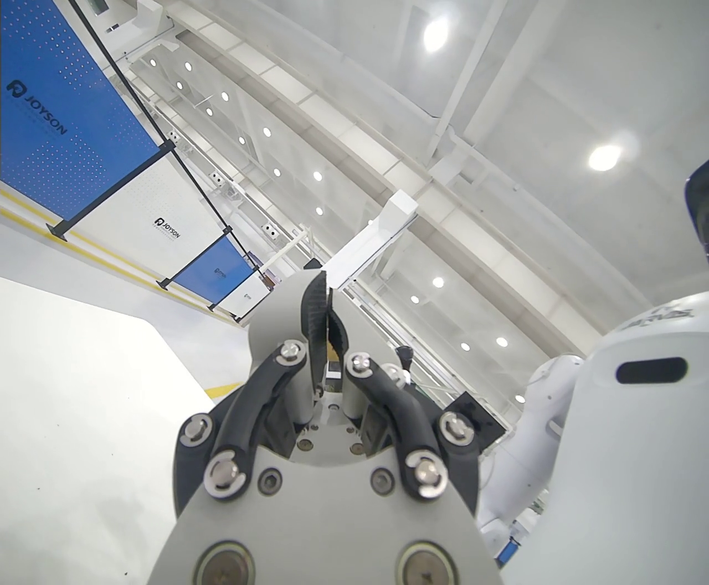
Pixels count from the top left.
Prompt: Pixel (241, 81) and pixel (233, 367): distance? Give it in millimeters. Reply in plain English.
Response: Pixel (233, 367) lies at a distance from pixel (241, 81) of about 5793 mm.

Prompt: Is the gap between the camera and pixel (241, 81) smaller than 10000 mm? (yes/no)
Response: yes

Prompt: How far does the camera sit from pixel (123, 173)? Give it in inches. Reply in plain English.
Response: In camera coordinates, pixel (123, 173) has a depth of 79.8 in.

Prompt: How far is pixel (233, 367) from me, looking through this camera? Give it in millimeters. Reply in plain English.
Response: Looking through the camera, pixel (233, 367) is about 3319 mm away.

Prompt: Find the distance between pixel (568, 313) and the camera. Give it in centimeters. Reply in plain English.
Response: Pixel (568, 313) lies at roughly 365.3 cm from the camera.

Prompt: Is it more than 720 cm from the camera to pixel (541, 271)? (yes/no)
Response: no

